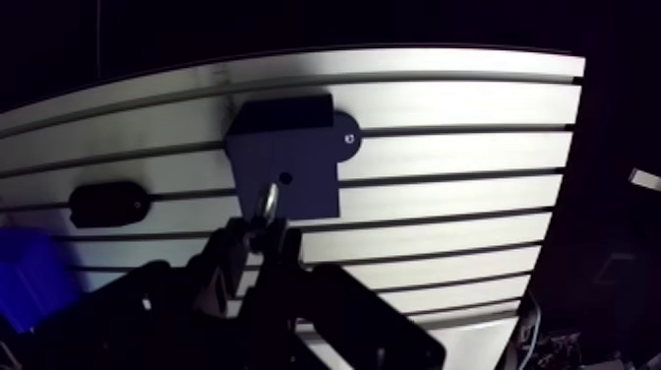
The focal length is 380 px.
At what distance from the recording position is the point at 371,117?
31.5 centimetres

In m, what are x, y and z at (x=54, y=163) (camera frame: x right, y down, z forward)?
(-0.301, -0.035, 0.337)

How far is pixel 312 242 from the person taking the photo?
39.0 centimetres

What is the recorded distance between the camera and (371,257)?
1.345 ft

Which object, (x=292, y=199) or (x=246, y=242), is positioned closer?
(x=246, y=242)

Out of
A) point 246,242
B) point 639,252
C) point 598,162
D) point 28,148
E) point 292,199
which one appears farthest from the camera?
point 639,252

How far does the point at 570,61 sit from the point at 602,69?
137.1cm

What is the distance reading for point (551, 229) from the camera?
1.661 meters

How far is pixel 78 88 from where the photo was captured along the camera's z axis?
0.962 ft

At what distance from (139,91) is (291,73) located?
0.449 ft

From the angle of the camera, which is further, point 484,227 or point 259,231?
point 484,227

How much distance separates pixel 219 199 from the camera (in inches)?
14.09

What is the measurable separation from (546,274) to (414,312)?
5.904 ft

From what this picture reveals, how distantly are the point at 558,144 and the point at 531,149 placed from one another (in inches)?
1.31

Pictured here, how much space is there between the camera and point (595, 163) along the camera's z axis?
145.4 cm

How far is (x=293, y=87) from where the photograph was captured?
0.301m

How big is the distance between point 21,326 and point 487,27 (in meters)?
1.486

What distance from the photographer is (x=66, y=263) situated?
1.345 ft

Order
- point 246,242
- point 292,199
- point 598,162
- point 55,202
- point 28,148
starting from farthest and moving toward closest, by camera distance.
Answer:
point 598,162, point 55,202, point 28,148, point 292,199, point 246,242

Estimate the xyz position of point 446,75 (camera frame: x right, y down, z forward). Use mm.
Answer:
(102, -103, 301)

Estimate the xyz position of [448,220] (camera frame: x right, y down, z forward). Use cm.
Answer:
(12.7, 2.7, 38.0)

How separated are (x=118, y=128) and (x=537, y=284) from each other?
7.177 feet

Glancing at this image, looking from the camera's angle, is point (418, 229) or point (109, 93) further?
point (418, 229)
